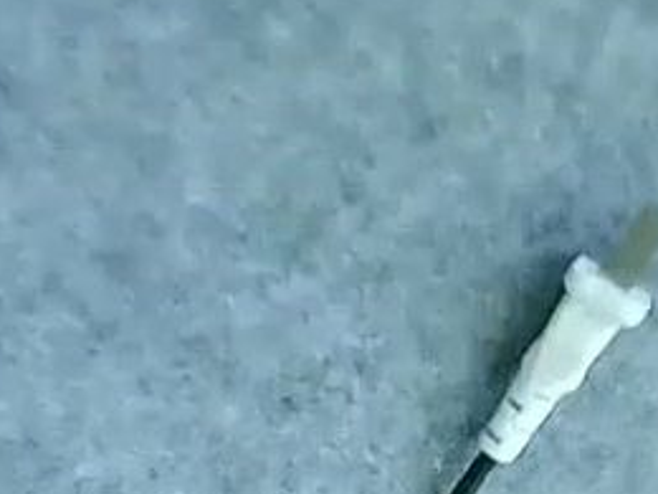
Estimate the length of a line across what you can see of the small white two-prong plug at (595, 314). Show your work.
True span ≈ 5.3 cm
Edge pixels: (526, 447), (653, 205)
Span in pixels = √((653 − 526)² + (447 − 205)²) = 273 px
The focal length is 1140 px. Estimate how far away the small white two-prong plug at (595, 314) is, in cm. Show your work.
Distance from the camera = focal length × true span ÷ span in pixels = 1140 × 5.3 ÷ 273 = 22.1 cm
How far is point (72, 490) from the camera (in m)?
0.212
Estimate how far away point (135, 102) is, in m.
0.194
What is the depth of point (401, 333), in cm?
21.6
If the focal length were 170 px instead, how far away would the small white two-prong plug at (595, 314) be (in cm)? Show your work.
Distance from the camera = focal length × true span ÷ span in pixels = 170 × 5.3 ÷ 273 = 3.3 cm
